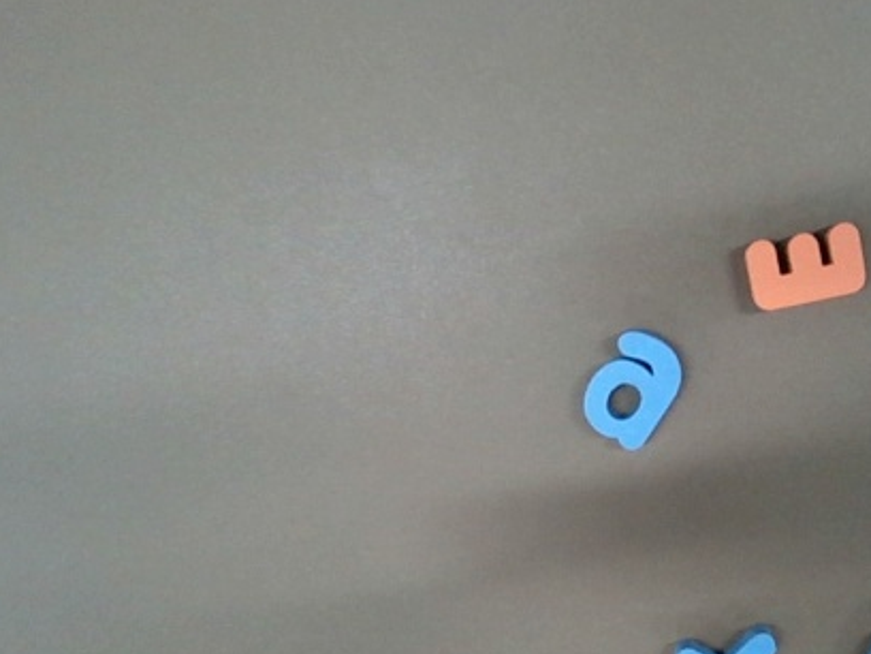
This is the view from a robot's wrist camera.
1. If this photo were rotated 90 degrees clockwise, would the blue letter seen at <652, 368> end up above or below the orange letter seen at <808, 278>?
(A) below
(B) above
B
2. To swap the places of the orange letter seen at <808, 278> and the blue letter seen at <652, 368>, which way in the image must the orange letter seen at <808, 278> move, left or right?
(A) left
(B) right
A
